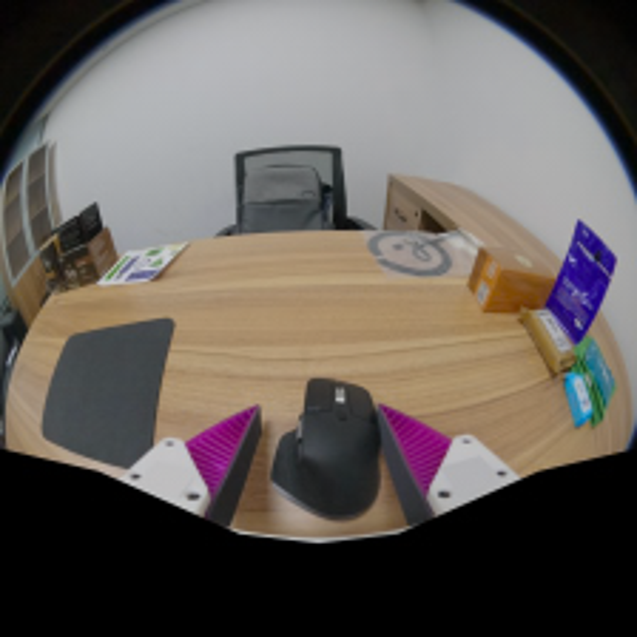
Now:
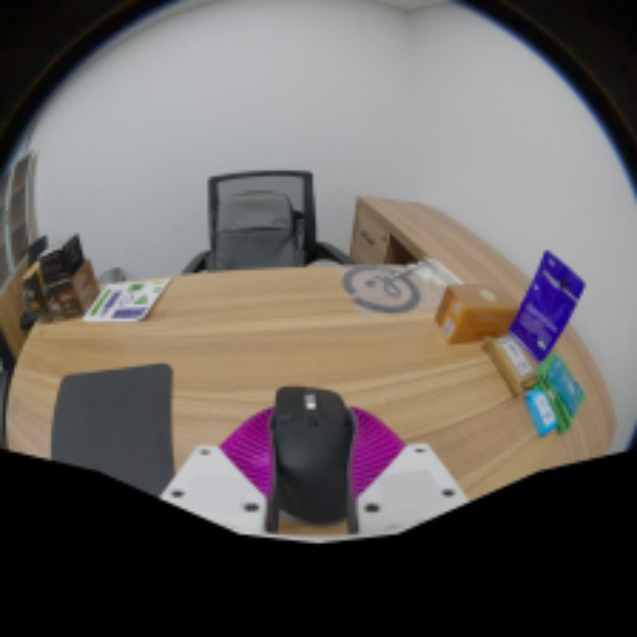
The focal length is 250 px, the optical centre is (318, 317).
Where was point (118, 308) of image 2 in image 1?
[132, 271]
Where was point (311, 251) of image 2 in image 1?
[340, 224]
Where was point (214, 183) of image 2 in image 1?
[240, 159]
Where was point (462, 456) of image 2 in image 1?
[494, 440]
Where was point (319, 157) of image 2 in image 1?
[350, 137]
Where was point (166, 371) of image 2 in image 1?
[168, 324]
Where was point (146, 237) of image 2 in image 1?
[175, 217]
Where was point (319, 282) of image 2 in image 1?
[343, 244]
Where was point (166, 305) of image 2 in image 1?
[180, 266]
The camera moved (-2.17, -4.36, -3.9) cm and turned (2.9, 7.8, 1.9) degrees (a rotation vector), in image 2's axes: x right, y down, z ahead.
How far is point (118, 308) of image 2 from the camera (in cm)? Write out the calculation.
Same point in image 1: (132, 271)
Lens distortion: too large to triangulate
Depth: about 38.5 cm
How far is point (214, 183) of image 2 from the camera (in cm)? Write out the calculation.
Same point in image 1: (240, 159)
Lens distortion: too large to triangulate
Depth: about 81.4 cm
